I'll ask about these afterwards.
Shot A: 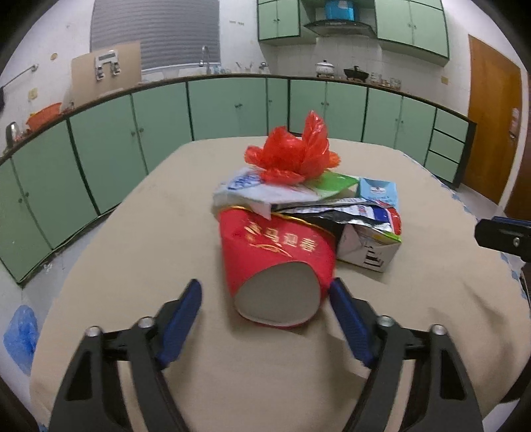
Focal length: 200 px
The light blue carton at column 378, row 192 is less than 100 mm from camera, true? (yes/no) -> no
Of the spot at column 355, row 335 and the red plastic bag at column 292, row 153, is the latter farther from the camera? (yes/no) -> yes
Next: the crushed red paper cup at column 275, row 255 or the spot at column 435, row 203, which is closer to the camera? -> the crushed red paper cup at column 275, row 255
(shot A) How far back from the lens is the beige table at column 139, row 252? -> 168 mm
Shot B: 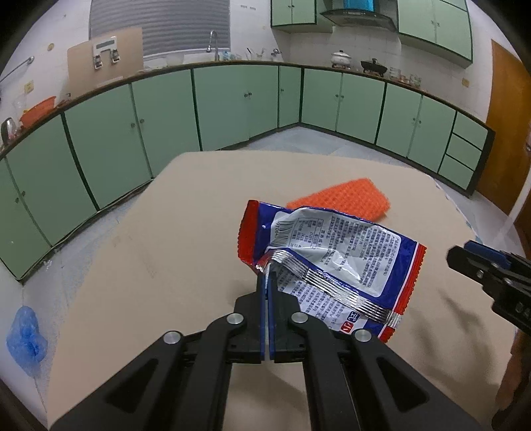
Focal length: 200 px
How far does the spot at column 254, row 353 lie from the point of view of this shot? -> 63 mm
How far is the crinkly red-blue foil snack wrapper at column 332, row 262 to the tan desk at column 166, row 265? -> 153 mm
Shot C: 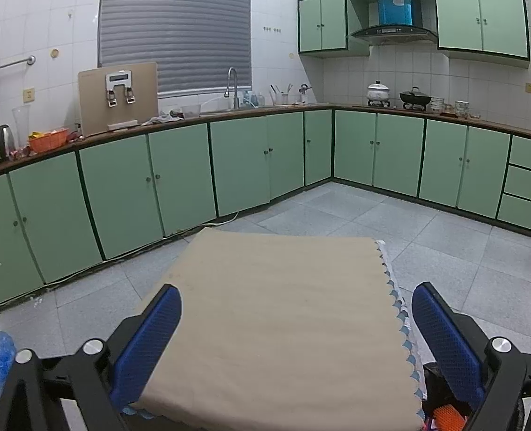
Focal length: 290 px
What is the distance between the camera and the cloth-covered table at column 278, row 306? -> 574 mm
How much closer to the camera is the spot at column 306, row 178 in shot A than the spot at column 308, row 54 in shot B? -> 1746 mm
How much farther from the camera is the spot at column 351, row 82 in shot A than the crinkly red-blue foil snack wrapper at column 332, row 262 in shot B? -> 1424 mm
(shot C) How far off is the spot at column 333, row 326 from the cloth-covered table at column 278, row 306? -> 125 mm
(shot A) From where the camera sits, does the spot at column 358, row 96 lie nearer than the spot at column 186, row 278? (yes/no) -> no
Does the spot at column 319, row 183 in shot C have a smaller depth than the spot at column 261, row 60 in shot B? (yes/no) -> no
